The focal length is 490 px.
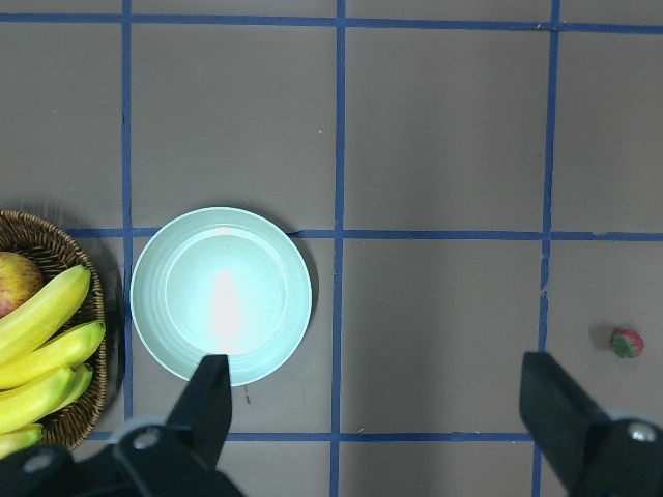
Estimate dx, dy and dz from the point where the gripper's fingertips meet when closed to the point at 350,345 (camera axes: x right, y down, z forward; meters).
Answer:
(0.001, 0.074, 0.393)

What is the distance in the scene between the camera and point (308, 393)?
55.4 cm

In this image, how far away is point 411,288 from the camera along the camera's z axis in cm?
54.9

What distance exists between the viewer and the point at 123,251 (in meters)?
0.54

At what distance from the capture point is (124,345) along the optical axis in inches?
21.49

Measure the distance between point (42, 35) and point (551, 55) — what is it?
1.835 ft

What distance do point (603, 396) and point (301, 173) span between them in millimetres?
435

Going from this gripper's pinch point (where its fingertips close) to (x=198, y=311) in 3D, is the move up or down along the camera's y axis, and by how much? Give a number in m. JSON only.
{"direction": "down", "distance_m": 0.033}

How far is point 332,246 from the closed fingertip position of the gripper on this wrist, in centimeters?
38.8

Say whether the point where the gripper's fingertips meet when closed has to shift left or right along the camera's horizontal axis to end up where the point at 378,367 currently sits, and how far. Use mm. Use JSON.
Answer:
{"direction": "right", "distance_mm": 33}

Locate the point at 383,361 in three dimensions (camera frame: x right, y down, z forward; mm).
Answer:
(50, 132, 554)

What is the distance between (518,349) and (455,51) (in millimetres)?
344

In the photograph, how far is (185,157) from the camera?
53.7 centimetres

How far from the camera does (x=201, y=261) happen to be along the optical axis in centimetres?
53.9

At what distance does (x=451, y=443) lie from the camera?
562 millimetres

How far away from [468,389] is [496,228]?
18.9 cm

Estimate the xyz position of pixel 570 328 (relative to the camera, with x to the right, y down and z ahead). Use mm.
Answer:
(265, 95, 558)

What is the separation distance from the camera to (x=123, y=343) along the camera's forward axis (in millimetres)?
546

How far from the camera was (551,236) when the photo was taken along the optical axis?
1.803 ft

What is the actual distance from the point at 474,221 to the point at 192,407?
47.6 centimetres

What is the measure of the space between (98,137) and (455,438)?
52.7 cm

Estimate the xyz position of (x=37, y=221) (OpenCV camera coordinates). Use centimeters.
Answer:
(-31.1, -2.7, 49.8)
